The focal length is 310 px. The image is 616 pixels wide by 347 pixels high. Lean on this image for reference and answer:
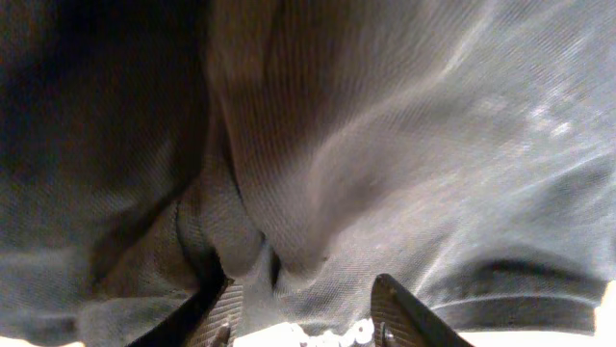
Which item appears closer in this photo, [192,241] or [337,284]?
[192,241]

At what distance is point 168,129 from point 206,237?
0.100ft

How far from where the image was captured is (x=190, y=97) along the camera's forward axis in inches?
2.75

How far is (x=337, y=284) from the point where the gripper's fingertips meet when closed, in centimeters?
3.7

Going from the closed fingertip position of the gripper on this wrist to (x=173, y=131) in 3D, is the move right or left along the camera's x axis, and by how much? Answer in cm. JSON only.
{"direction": "left", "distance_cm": 3.1}

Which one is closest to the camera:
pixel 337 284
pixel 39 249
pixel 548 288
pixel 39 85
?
pixel 39 85

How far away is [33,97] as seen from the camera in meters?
0.062

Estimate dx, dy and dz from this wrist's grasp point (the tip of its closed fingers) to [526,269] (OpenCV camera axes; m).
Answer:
(0.107, 0.013, 0.056)

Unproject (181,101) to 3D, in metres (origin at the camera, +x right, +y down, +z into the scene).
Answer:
(-0.029, -0.016, 0.070)

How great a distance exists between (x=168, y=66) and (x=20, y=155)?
38 mm

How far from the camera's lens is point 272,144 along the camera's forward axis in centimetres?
6.9

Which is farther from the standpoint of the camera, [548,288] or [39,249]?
[548,288]

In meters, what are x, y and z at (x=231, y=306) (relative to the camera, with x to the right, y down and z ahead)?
(-0.021, 0.036, 0.086)

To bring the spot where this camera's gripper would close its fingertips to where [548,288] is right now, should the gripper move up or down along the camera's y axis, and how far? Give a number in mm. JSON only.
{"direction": "down", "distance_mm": 22}

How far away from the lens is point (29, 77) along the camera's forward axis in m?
0.060

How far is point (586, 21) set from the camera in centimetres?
6.4

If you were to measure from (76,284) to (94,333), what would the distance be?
0.025 metres

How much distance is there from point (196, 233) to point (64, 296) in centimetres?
5.5

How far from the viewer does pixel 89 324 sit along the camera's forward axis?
107mm

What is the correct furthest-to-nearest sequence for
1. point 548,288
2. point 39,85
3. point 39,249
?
1. point 548,288
2. point 39,249
3. point 39,85

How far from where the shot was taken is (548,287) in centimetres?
15.1

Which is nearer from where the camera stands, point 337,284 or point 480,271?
point 337,284

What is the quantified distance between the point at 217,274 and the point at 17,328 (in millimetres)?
72

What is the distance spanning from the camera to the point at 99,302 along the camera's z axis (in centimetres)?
10.0

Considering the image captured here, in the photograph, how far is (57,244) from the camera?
0.084 m

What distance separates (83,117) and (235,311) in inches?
2.50

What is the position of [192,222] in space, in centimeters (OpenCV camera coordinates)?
(-3.1, 1.3, 8.3)
